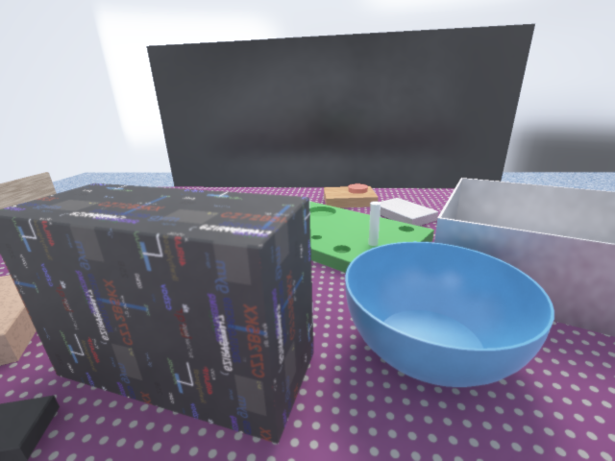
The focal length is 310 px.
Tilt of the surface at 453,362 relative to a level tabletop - 84 degrees
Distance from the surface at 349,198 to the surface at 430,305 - 25cm
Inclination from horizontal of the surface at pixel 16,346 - 90 degrees
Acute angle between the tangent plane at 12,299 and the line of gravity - 90 degrees
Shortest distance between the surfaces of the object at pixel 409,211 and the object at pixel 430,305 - 15cm
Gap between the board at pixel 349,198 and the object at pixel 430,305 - 22cm
